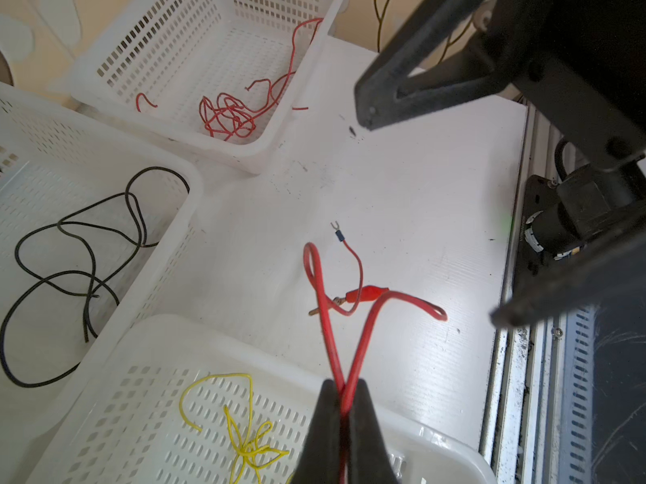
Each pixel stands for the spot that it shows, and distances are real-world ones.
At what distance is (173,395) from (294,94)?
0.359 m

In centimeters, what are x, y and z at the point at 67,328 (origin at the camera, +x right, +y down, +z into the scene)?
(-30.5, 9.7, 35.3)

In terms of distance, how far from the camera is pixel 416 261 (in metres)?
0.381

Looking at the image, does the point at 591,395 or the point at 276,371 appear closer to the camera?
the point at 276,371

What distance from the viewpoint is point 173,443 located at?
12.27 inches

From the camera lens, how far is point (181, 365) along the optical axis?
30.8cm

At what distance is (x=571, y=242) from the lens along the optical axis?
0.318 m

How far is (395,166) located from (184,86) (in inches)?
14.80

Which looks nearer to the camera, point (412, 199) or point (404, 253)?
point (404, 253)

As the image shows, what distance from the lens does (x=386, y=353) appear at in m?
0.342

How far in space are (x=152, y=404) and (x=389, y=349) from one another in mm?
264

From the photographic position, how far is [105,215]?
401mm

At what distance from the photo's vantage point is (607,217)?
0.261m

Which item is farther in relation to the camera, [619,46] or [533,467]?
[533,467]

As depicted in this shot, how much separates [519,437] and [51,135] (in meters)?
0.682

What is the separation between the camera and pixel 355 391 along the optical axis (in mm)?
83

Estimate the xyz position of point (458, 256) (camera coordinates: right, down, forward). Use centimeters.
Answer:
(20.2, 2.0, 38.3)
